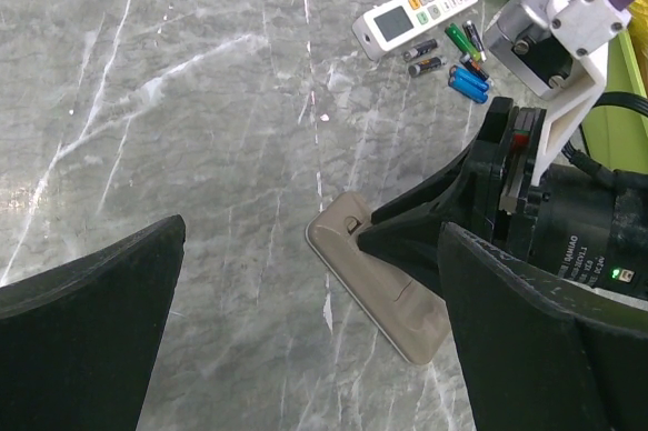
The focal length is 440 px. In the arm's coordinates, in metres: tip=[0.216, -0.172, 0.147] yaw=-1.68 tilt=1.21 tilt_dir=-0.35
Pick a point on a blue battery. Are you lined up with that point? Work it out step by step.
Blue battery: pixel (458, 83)
Where the gripper would land, going straight down: (198, 255)
Offset right in the picture ~ 0.218 m
Offset up in the picture ~ 0.168 m
Picture right, in the arm's axes = (cos(yaw), sin(yaw)) = (cos(-1.68), sin(-1.68)) = (-0.109, -0.994)
Picture up, in the arm's axes = (-sin(yaw), cos(yaw)) = (0.994, -0.109)
Move = offset right * picture right + offset up * picture up = 0.218 * (-0.109, -0.994) + 0.168 * (0.994, -0.109) = (0.143, -0.235) m
New position = tip + move = (0.216, -0.172) + (0.143, -0.235) = (0.359, -0.407) m
Length of the move = sqrt(0.143**2 + (-0.235)**2) = 0.275 m
Lined up (within 0.02 m)? 0.275 >= 0.02, so no
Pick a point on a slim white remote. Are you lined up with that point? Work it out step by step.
Slim white remote: pixel (391, 24)
Where the gripper would land, going straight down: (198, 255)
Offset right in the picture ~ 0.131 m
Offset up in the picture ~ 0.190 m
Picture right, in the arm's axes = (cos(yaw), sin(yaw)) = (cos(-1.68), sin(-1.68)) = (-0.109, -0.994)
Picture up, in the arm's axes = (-sin(yaw), cos(yaw)) = (0.994, -0.109)
Move = offset right * picture right + offset up * picture up = 0.131 * (-0.109, -0.994) + 0.190 * (0.994, -0.109) = (0.175, -0.151) m
New position = tip + move = (0.216, -0.172) + (0.175, -0.151) = (0.391, -0.323) m
Length of the move = sqrt(0.175**2 + (-0.151)**2) = 0.231 m
Lined up (within 0.02 m)? 0.231 >= 0.02, so no
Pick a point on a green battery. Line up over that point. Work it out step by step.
Green battery: pixel (454, 31)
Where the gripper would land, going straight down: (198, 255)
Offset right in the picture ~ 0.215 m
Offset up in the picture ~ 0.220 m
Picture right, in the arm's axes = (cos(yaw), sin(yaw)) = (cos(-1.68), sin(-1.68)) = (-0.109, -0.994)
Picture up, in the arm's axes = (-sin(yaw), cos(yaw)) = (0.994, -0.109)
Move = offset right * picture right + offset up * picture up = 0.215 * (-0.109, -0.994) + 0.220 * (0.994, -0.109) = (0.195, -0.238) m
New position = tip + move = (0.216, -0.172) + (0.195, -0.238) = (0.411, -0.410) m
Length of the move = sqrt(0.195**2 + (-0.238)**2) = 0.308 m
Lined up already (within 0.02 m)? 0.308 >= 0.02, so no
